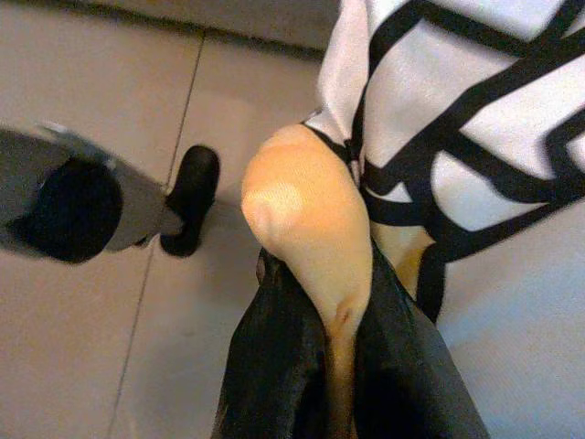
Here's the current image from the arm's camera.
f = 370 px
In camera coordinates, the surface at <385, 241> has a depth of 3.7 in.
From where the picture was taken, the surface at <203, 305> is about 23.1 in away.
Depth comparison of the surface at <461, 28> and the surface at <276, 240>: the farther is the surface at <461, 28>.
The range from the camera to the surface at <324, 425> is 2.4 in.
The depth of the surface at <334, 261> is 2.6 in.
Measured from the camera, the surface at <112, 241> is 13.0 in away.
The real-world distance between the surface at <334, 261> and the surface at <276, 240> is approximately 0.4 in.
